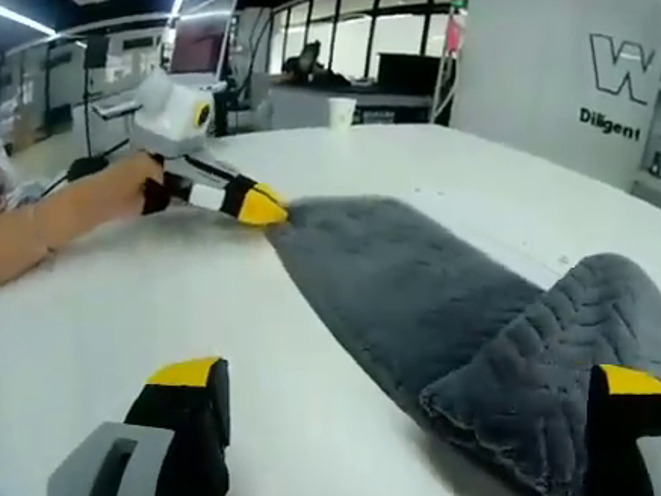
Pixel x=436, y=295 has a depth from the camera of 24 centimetres.
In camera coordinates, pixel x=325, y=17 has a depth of 438 centimetres.
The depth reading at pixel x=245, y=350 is 20 centimetres.
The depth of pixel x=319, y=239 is 31 centimetres.
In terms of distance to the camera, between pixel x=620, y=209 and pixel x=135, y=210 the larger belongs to pixel x=620, y=209.
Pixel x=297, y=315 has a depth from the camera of 23 centimetres.
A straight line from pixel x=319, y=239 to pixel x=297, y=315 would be 9 centimetres long.
